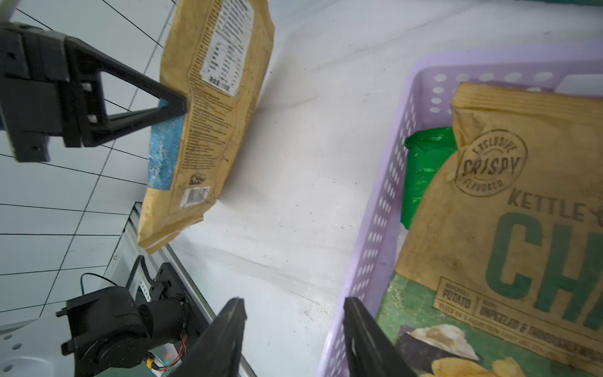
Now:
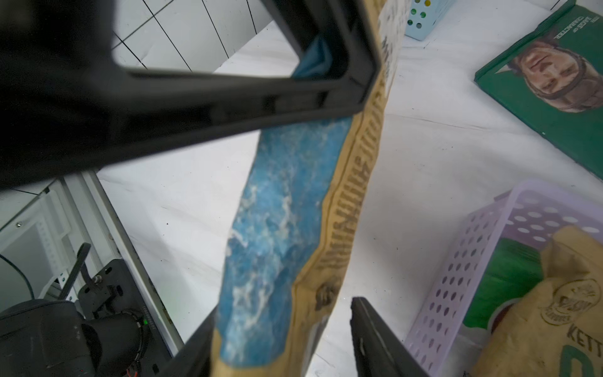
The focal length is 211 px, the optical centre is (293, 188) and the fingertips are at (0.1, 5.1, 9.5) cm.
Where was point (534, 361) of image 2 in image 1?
[462, 239]
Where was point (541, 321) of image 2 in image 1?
[464, 196]
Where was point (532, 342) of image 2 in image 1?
[458, 220]
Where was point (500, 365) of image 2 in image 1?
[414, 250]
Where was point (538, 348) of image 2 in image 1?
[466, 224]
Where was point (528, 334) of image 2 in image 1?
[448, 213]
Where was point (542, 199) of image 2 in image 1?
[447, 70]
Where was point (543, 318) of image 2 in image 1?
[466, 192]
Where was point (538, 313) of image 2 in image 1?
[452, 188]
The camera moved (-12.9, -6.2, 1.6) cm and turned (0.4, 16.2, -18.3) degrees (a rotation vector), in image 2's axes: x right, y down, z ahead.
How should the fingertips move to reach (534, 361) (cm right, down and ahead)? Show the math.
Same point in image 1: (462, 239)
Lens distortion: small
Corrected for the turn = (462, 239) rotated by (-0.4, -16.2, 18.3) degrees = (362, 268)
Parallax in x = 362 - 534 = -172 px
Pixels from centre = 362 - 293 = 69 px
Depth = (focal length * move right - pixels from centre * move ahead) / parallax = (211 * (-12.9) - 69 * 1.6) / (-172) = (-2721.9 - 110.4) / (-172) = -2832.3 / (-172) = 16.5 cm
Right of the camera ~ 18.9 cm
Down from the camera ~ 12.6 cm
Offset = (right, down, depth) - fingertips = (18.9, 12.6, 16.5) - (0.1, 5.1, 9.5) = (18.8, 7.5, 7.0) cm
Between the fingers? no
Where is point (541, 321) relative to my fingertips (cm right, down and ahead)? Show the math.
Same point in image 1: (464, 196)
Lens distortion: small
Corrected for the turn = (464, 196) rotated by (-0.4, -16.2, 18.3) degrees = (374, 233)
Parallax in x = 374 - 541 = -167 px
Pixels from centre = 374 - 293 = 81 px
Depth = (focal length * move right - pixels from centre * move ahead) / parallax = (211 * (-12.9) - 81 * 1.6) / (-167) = (-2721.9 - 129.6) / (-167) = -2851.5 / (-167) = 17.1 cm
Right of the camera ~ 20.1 cm
Down from the camera ~ 10.0 cm
Offset = (right, down, depth) - fingertips = (20.1, 10.0, 17.1) - (0.1, 5.1, 9.5) = (20.0, 4.9, 7.6) cm
Between the fingers? no
